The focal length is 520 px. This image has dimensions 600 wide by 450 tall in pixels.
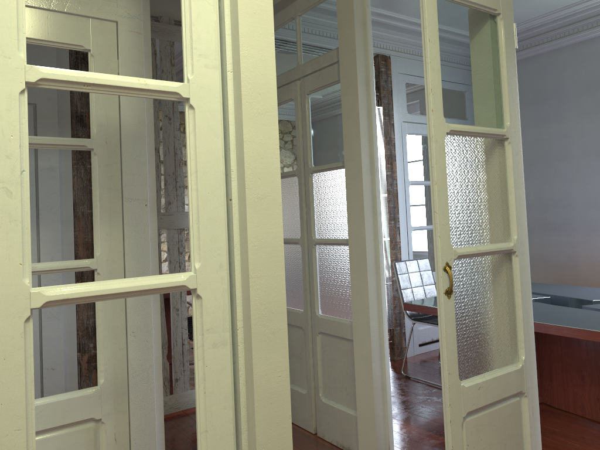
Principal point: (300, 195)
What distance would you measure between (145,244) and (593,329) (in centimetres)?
230

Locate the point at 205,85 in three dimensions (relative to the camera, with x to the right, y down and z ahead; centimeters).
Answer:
(-22, -26, 122)

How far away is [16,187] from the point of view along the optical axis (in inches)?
38.7

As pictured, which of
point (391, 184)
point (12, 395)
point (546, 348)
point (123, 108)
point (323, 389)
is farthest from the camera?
point (391, 184)

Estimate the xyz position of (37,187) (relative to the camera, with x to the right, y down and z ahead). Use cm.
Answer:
(-161, -5, 318)

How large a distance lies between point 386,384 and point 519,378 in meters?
0.84

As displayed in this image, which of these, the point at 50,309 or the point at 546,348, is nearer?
the point at 50,309

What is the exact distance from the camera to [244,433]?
4.02ft

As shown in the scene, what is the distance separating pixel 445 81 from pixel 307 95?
4.75 feet

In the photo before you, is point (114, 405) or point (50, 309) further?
point (50, 309)

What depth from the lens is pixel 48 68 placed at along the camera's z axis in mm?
1043

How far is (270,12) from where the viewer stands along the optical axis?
1291mm

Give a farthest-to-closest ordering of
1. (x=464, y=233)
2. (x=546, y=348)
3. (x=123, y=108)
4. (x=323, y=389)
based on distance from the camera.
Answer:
(x=546, y=348)
(x=323, y=389)
(x=123, y=108)
(x=464, y=233)

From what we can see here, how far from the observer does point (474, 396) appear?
5.80 ft

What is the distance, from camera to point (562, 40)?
4.73 meters

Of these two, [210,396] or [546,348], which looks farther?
[546,348]

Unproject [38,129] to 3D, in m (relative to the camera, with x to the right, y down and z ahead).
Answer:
(-1.59, -0.41, 3.17)

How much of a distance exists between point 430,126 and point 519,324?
2.78 ft

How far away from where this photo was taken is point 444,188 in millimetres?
1746

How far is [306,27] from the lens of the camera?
317 cm

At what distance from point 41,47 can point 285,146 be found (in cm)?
163

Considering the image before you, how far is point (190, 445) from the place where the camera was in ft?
10.1

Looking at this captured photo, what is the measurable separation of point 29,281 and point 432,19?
4.78ft
